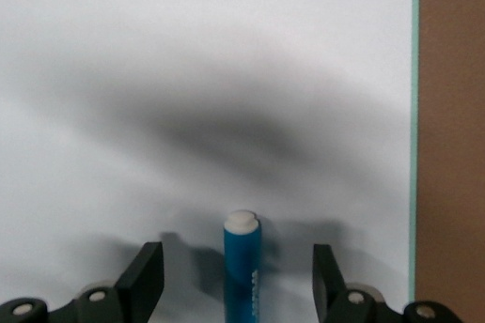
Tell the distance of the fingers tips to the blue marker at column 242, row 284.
~1.0 cm

